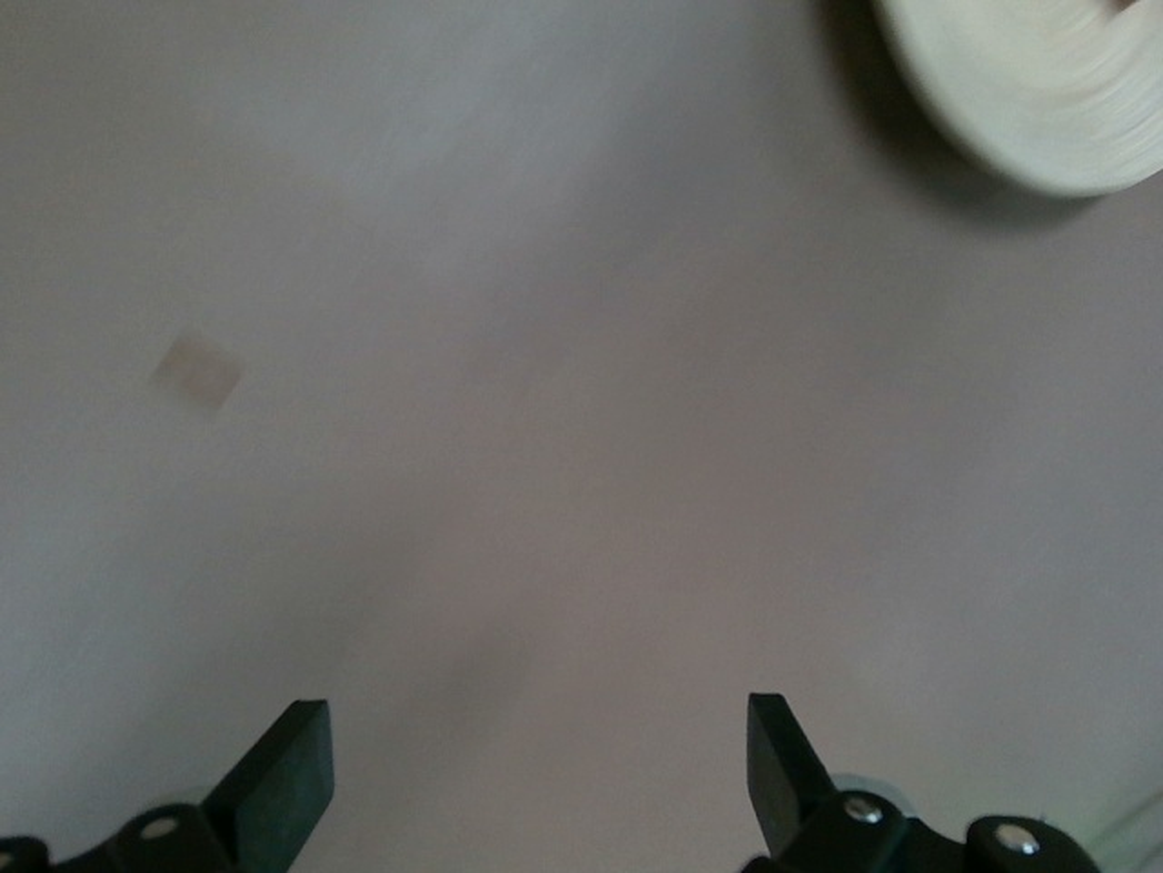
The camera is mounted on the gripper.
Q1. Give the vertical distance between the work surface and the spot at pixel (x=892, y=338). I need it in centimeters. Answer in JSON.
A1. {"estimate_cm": 0.0}

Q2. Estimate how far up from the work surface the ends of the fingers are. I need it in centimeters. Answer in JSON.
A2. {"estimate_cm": 19.6}

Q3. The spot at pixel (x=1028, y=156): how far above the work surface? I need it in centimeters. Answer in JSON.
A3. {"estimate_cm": 4.0}

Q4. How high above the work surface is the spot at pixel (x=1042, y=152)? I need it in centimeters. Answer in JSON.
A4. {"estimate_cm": 3.8}

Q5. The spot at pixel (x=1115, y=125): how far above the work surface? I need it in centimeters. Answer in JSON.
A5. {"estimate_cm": 3.1}

